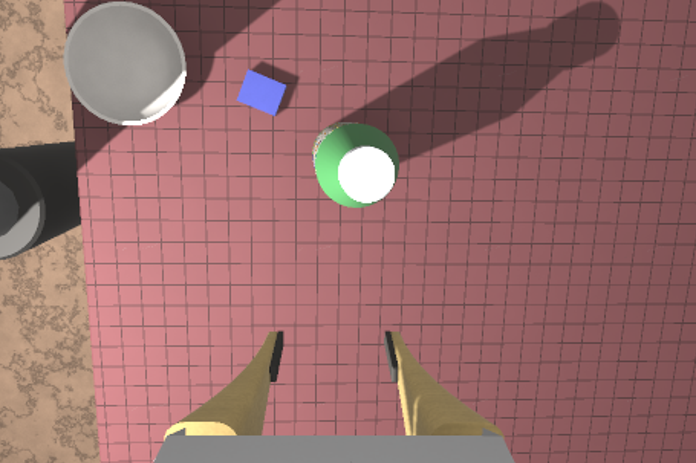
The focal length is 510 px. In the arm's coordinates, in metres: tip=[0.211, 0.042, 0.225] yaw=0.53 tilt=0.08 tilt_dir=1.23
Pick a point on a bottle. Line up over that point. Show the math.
Bottle: at (358, 165)
Going straight down, the gripper lands at: (314, 201)
Gap right in the image ≈ 0.020 m
Gap up in the image ≈ 0.046 m
Image right, in the arm's axes = (cos(yaw), sin(yaw)) = (cos(0.53), sin(0.53)) = (0.863, 0.506)
Image up, in the arm's axes = (-sin(yaw), cos(yaw)) = (-0.506, 0.863)
Move = gap right · image right + gap up · image up = 0.020 · (0.863, 0.506) + 0.046 · (-0.506, 0.863) = (-0.006, 0.050) m
New position = tip + move = (0.211, 0.042) + (-0.006, 0.050) = (0.205, 0.092) m
Length of the move = √((-0.006)² + 0.050²) = 0.050 m
Lined up before the move (within 0.02 m)? 0.050 ≥ 0.02, so no
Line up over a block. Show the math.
Block: at (262, 92)
Going straight down, the gripper lands at: (314, 201)
Gap right in the image ≈ -0.041 m
Gap up in the image ≈ 0.091 m
Image right, in the arm's axes = (cos(yaw), sin(yaw)) = (cos(0.53), sin(0.53)) = (0.863, 0.506)
Image up, in the arm's axes = (-sin(yaw), cos(yaw)) = (-0.506, 0.863)
Move = gap right · image right + gap up · image up = -0.041 · (0.863, 0.506) + 0.091 · (-0.506, 0.863) = (-0.081, 0.058) m
New position = tip + move = (0.211, 0.042) + (-0.081, 0.058) = (0.130, 0.100) m
Length of the move = √((-0.081)² + 0.058²) = 0.100 m
Lined up before the move (within 0.02 m)? 0.100 ≥ 0.02, so no
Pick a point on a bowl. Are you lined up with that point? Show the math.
Bowl: at (124, 63)
Going straight down, the gripper lands at: (314, 201)
Gap right in the image ≈ -0.151 m
Gap up in the image ≈ 0.114 m
Image right, in the arm's axes = (cos(yaw), sin(yaw)) = (cos(0.53), sin(0.53)) = (0.863, 0.506)
Image up, in the arm's axes = (-sin(yaw), cos(yaw)) = (-0.506, 0.863)
Move = gap right · image right + gap up · image up = -0.151 · (0.863, 0.506) + 0.114 · (-0.506, 0.863) = (-0.188, 0.022) m
New position = tip + move = (0.211, 0.042) + (-0.188, 0.022) = (0.023, 0.064) m
Length of the move = √((-0.188)² + 0.022²) = 0.189 m
Lined up (within 0.02 m)? 0.189 ≥ 0.02, so no
